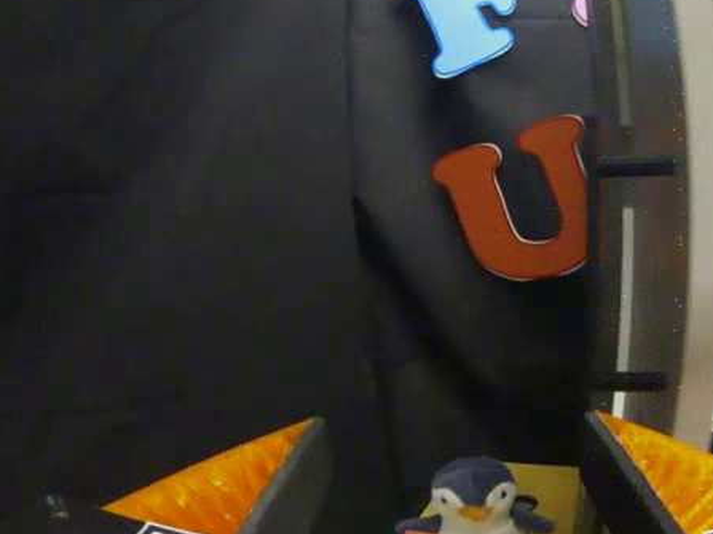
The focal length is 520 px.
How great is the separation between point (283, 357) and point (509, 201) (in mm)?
566

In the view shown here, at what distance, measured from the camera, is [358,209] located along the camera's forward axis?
43.47 inches

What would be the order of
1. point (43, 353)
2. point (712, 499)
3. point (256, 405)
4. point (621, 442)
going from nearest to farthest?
point (712, 499)
point (621, 442)
point (43, 353)
point (256, 405)

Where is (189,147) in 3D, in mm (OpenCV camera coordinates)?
(-272, -202, 769)

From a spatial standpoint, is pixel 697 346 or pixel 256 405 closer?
pixel 697 346

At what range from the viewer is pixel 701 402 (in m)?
0.142

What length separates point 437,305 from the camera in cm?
109.9

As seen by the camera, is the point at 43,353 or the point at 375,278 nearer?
the point at 43,353

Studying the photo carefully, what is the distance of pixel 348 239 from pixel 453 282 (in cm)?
24.5

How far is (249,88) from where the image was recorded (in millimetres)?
835

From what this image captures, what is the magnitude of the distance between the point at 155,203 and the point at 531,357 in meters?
0.816

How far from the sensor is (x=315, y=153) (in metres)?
0.987

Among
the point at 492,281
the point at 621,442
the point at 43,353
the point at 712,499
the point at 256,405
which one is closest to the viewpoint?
the point at 712,499

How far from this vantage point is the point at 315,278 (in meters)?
1.023

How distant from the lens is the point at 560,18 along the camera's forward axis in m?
0.872

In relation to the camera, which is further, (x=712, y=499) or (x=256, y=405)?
(x=256, y=405)

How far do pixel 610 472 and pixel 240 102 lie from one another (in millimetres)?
844

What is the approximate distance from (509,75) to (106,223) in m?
0.810

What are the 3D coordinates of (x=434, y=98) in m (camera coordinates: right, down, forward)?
(0.156, -0.402, 1.023)

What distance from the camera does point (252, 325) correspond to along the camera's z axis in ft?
2.964

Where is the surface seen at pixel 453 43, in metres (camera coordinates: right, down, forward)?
(0.189, -0.528, 0.973)

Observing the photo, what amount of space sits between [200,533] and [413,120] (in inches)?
40.97

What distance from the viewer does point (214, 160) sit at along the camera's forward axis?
80.4 centimetres
